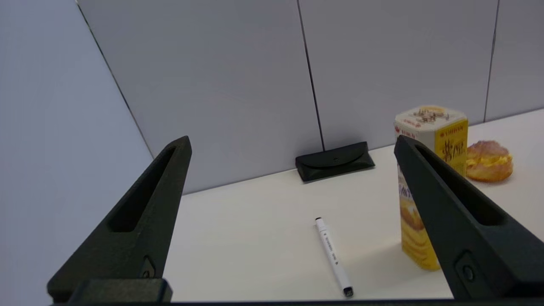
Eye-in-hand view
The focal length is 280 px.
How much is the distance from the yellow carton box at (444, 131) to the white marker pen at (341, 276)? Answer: 23.5 centimetres
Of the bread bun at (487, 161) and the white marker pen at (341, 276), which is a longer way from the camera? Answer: the bread bun
